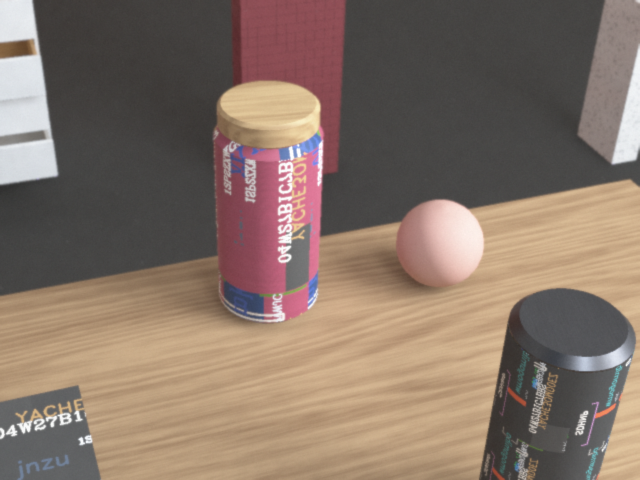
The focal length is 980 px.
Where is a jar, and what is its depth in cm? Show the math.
Pixel: (268, 199)
Edge pixels: (268, 81), (268, 323)
Size in pixels = 323 − 81 = 242 px
Actual size ≈ 14.7 cm
Distance from the camera = focal length × actual size ÷ size in pixels = 980 × 14.7 ÷ 242 = 59.5 cm
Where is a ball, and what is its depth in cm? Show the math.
Pixel: (439, 243)
Edge pixels: (396, 243), (483, 243)
Size in pixels = 483 − 396 = 87 px
Actual size ≈ 5.5 cm
Distance from the camera = focal length × actual size ÷ size in pixels = 980 × 5.5 ÷ 87 = 62.0 cm
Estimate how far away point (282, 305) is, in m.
0.60
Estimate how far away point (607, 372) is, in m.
0.40
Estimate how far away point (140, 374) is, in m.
0.57
